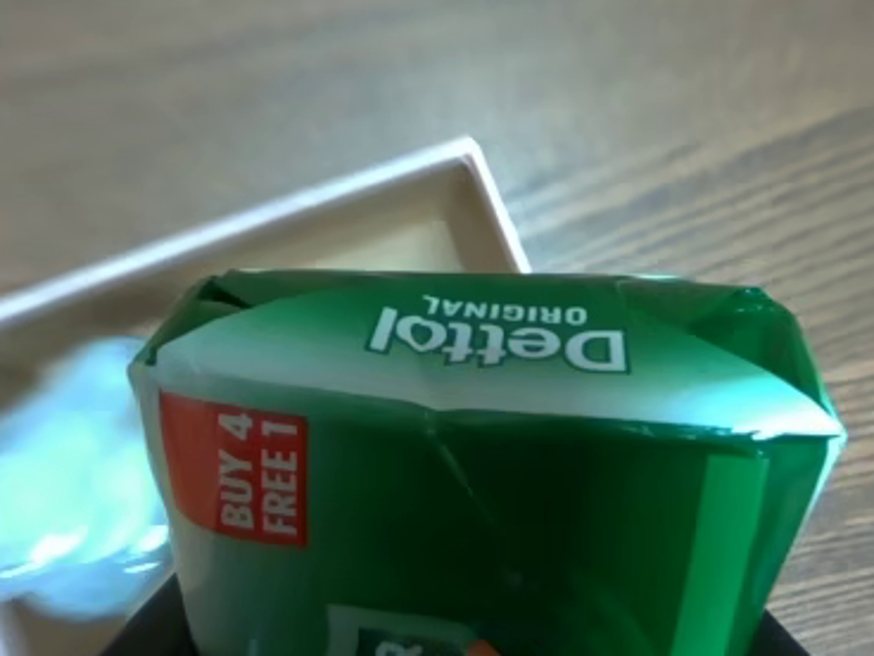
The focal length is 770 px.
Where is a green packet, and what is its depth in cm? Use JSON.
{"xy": [492, 464], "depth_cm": 5.5}
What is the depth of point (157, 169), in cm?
33.3
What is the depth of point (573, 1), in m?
0.364
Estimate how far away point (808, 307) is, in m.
0.361
